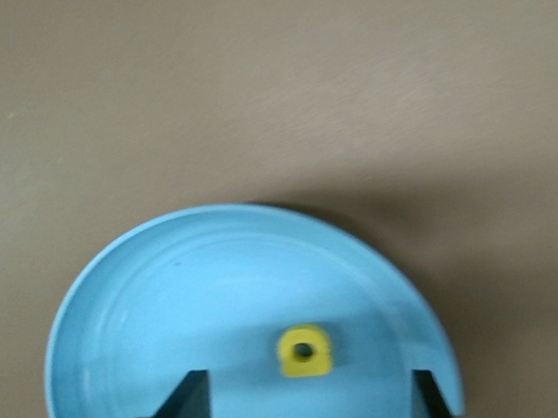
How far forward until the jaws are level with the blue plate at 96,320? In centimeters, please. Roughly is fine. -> That'd be 4cm.
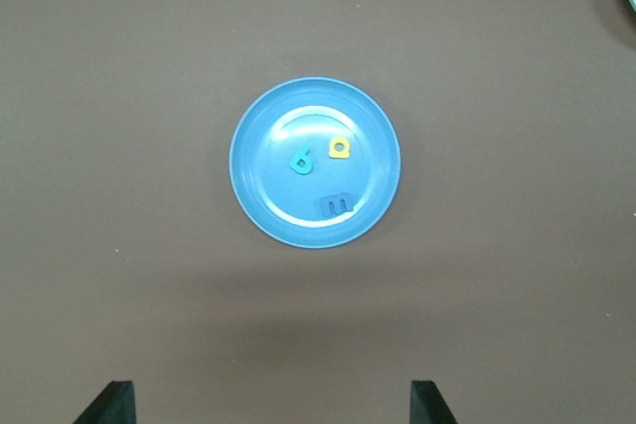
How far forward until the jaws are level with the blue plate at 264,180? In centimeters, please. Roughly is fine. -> That'd be 41cm.
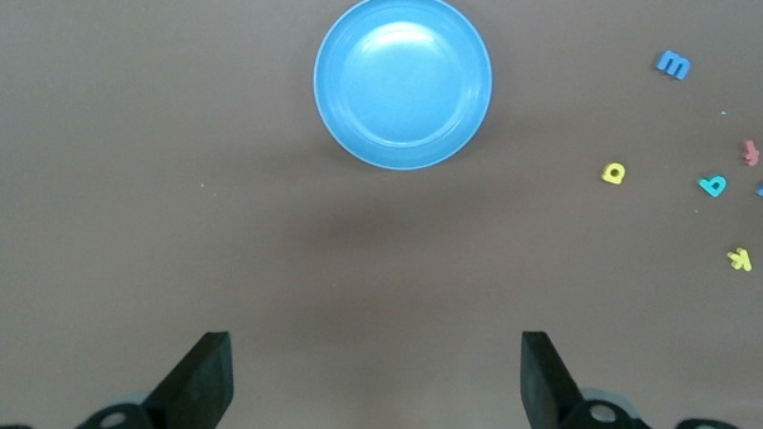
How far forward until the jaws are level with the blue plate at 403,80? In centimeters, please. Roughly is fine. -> That'd be 41cm.
